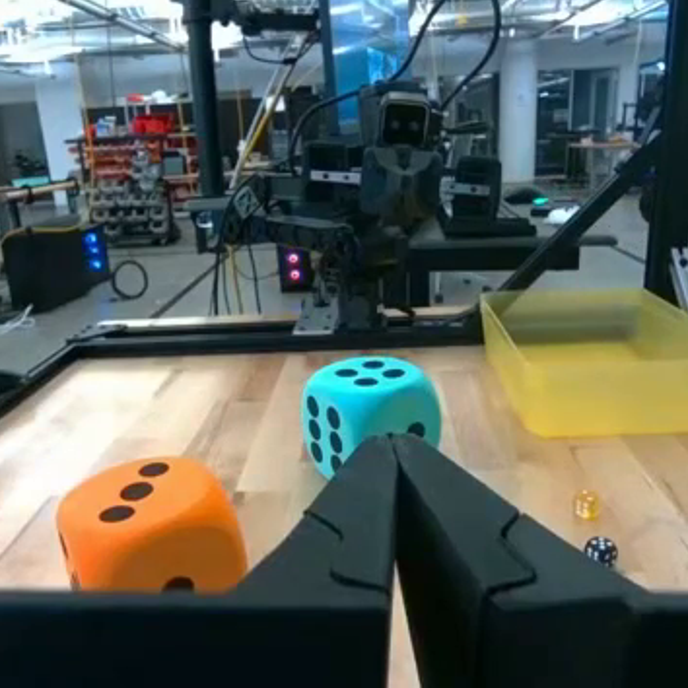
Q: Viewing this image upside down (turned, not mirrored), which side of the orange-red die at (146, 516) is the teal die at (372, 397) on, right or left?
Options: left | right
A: left
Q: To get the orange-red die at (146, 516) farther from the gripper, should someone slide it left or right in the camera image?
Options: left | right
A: left
